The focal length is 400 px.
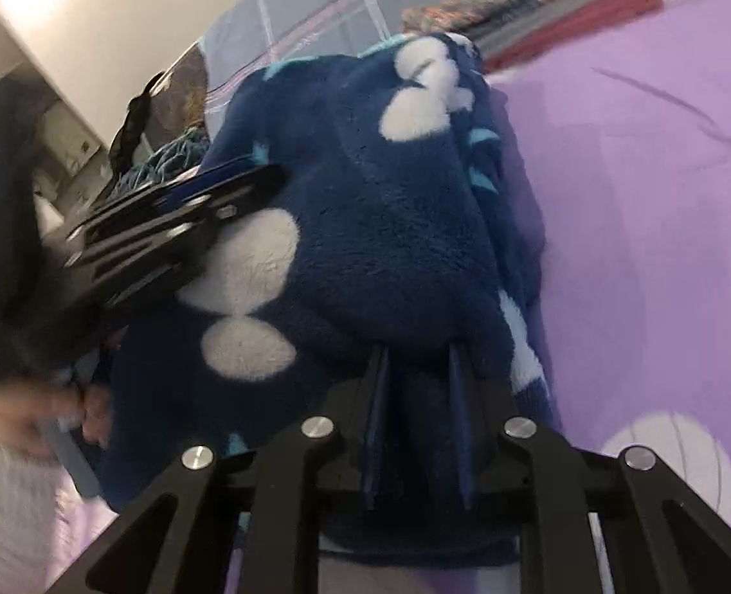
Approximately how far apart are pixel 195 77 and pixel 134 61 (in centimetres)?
49.2

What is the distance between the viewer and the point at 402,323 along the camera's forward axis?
0.112 metres

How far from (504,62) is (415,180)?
0.701 ft

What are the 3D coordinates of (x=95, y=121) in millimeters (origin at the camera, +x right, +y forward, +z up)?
(-1430, 1542, 830)

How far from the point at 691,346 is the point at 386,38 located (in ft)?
2.957

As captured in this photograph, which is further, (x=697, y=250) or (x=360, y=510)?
(x=697, y=250)

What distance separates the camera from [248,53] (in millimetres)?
940

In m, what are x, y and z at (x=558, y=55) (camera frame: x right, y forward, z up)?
(0.134, 0.220, 0.171)

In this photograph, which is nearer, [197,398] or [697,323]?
[697,323]

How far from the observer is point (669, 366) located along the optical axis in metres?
0.092

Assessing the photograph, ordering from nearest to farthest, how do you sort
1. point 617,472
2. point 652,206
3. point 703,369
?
point 617,472 → point 703,369 → point 652,206

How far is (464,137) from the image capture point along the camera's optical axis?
13.6 centimetres

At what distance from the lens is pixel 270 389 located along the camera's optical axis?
12.0 centimetres

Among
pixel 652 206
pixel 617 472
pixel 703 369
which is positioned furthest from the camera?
pixel 652 206

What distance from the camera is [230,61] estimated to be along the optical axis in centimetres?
97.8

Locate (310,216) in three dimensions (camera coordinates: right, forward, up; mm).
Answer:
(-19, 131, 27)

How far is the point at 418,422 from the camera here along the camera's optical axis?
0.352ft

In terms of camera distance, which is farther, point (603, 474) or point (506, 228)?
point (506, 228)

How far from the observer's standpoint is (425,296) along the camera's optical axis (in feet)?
0.365

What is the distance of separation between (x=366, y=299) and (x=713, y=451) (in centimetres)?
11.2

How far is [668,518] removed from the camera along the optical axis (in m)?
0.048

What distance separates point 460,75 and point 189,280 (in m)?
0.142
